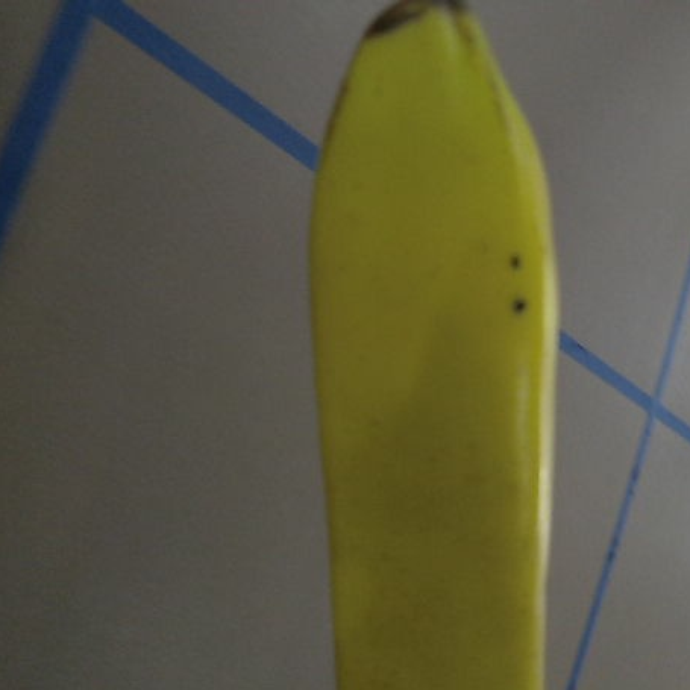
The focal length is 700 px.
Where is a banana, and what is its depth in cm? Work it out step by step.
Pixel: (435, 299)
Edges: (316, 368), (556, 361)
Apparent span = sqrt((556 - 316)**2 + (368 - 361)**2) = 240 px
Real span ~ 3.7 cm
Distance from the camera = focal length * real span / apparent span = 700 * 3.7 / 240 = 10.8 cm
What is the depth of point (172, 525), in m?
0.274
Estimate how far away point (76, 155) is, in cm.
23.5
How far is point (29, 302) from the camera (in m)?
0.231
